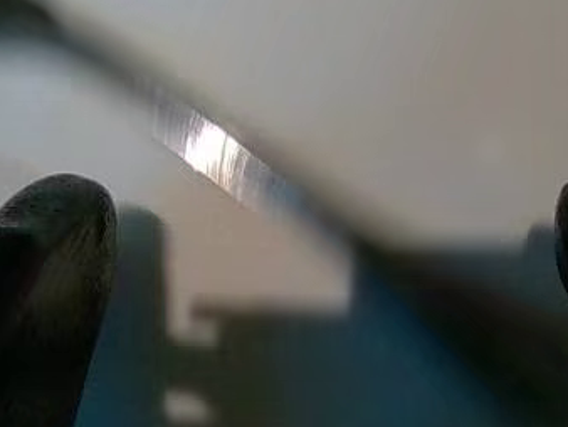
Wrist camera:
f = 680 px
Does the surface at [341, 120] or the surface at [252, 358] sit farther from the camera? The surface at [341, 120]
Tell me the distance from the viewpoint to the surface at [170, 323]. Measure in centimeters. Approximately 11.0 centimeters
Find the distance between the surface at [392, 237] and the surface at [22, 108]. Measure in centimeters. Approximately 7.1 centimeters
How far does the camera sit from the surface at [22, 108]? Measure in centimeters. Approximately 12.3 centimeters
